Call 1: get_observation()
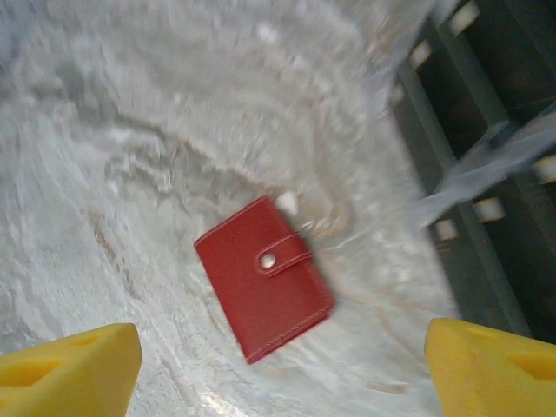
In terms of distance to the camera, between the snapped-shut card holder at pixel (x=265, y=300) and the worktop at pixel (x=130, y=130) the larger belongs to the worktop.
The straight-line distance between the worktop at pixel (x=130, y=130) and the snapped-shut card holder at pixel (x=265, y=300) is 25.3 cm.
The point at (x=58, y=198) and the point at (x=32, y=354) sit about 38.1 cm from each other.
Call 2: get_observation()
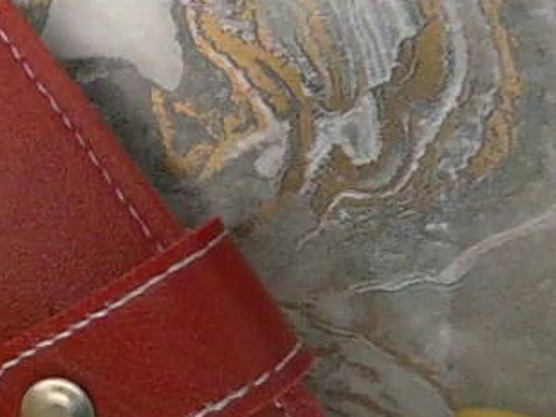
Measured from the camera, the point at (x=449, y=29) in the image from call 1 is 18.7 cm away.
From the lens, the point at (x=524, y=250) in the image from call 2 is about 9.5 cm away.
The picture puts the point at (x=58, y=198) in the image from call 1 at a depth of 39.2 cm.
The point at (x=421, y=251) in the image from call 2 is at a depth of 9.6 cm.
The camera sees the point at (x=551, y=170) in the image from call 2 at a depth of 9.3 cm.
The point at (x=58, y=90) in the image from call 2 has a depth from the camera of 8.8 cm.
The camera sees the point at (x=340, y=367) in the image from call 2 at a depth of 9.9 cm.
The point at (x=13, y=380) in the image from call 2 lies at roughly 8.8 cm from the camera.
